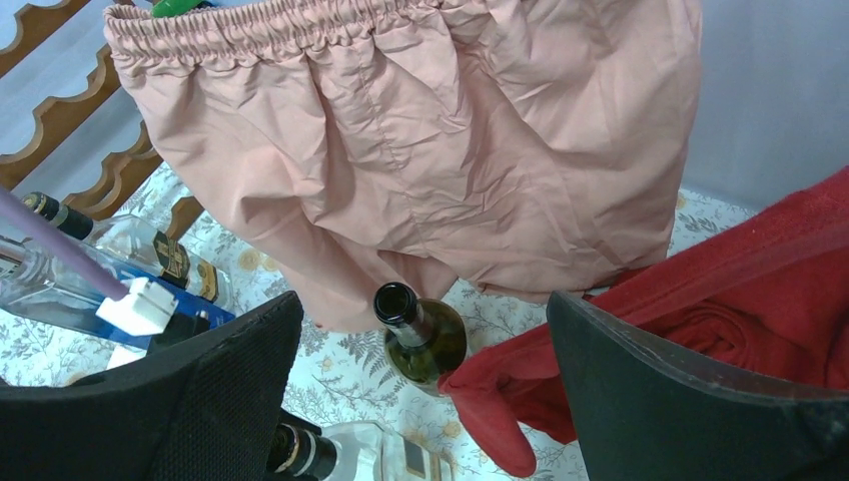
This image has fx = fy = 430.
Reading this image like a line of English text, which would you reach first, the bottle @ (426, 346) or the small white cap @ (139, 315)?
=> the small white cap
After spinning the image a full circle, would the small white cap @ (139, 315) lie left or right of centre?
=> left
